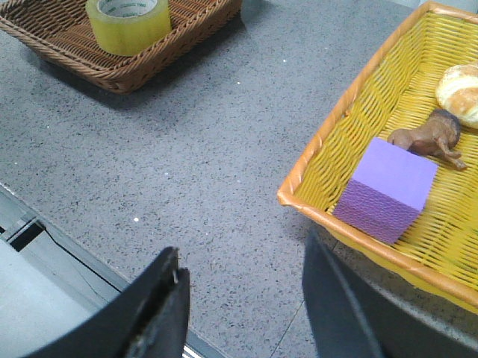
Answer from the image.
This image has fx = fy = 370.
On the horizontal interval spanning the centers of the roll at pixel <127, 26> and the purple sponge block at pixel <384, 197>, which end, right or left, is the roll at pixel <127, 26> at? Answer: Left
Along the camera's left-right direction, which way would the brown toy animal at pixel <435, 137> have to move to get closer to the roll at pixel <127, 26>: right or left? Answer: Left
Counting pixel rows from the top of the image, which of the roll at pixel <127, 26> or the purple sponge block at pixel <384, 197> has the lower row index? Answer: The roll
If the image were displayed upside down on a monitor, which of the roll at pixel <127, 26> or the purple sponge block at pixel <384, 197> would a viewer see further up the screen? Answer: The purple sponge block
If this photo were printed mirror-reversed across a two-page spread, which page would the yellow basket at pixel <390, 96> be on, right or left? Answer: Left
In the camera view, which side of the brown toy animal at pixel <435, 137>, right or left, faces away from the gripper? Answer: Right
